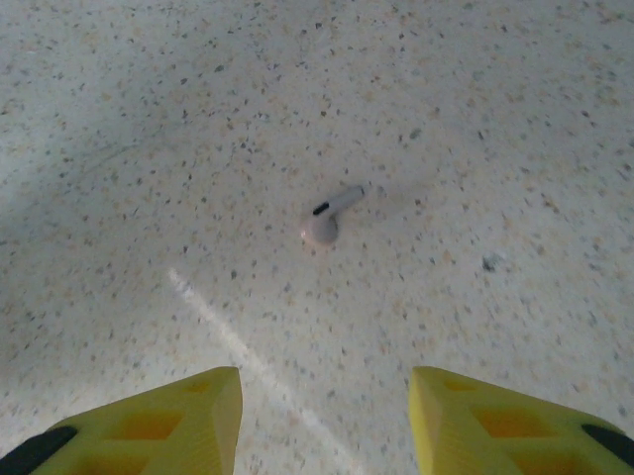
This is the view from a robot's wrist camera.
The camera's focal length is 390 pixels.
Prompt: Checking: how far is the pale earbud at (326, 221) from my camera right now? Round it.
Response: 7 inches

